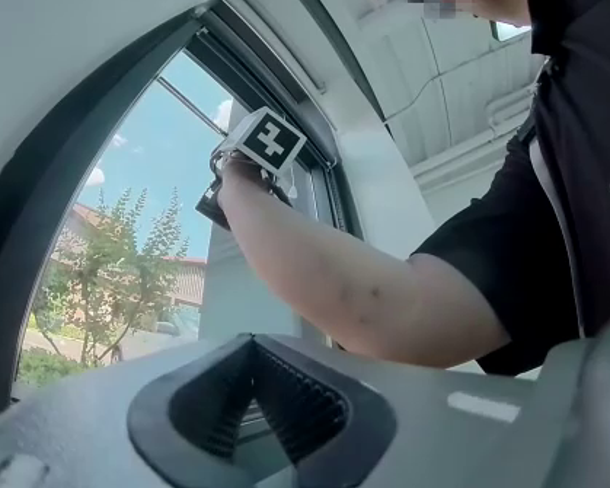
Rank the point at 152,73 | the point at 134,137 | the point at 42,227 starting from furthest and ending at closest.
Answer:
the point at 134,137 → the point at 152,73 → the point at 42,227

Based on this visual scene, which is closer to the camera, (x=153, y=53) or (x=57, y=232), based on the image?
(x=57, y=232)

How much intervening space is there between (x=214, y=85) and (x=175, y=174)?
0.365 m

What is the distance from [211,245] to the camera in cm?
37.9

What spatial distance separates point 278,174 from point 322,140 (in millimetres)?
634

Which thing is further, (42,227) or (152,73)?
(152,73)

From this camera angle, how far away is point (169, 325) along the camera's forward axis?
265 millimetres

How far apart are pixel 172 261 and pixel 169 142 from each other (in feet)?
0.741

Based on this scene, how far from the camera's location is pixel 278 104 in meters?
0.597

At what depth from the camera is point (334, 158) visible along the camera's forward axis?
0.869 meters

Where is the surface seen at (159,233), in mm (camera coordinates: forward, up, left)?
(281, 13, 216)

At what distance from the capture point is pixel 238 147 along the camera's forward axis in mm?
224

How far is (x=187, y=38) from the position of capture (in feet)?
0.963

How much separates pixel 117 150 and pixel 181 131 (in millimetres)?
161

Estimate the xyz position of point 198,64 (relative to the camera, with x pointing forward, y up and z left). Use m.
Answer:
(0.441, 0.495, 0.263)

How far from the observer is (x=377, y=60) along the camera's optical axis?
1.325 metres

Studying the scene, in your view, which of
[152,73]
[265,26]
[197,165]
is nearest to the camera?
[152,73]

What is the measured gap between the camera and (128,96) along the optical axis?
16.4 cm

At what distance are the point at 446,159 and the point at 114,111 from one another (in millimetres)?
2373

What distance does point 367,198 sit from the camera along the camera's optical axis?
0.816 m

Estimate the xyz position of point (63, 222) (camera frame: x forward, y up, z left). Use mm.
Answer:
(102, 14, 179)

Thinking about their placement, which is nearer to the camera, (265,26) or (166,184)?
(166,184)

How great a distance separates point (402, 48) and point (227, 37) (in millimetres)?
1521
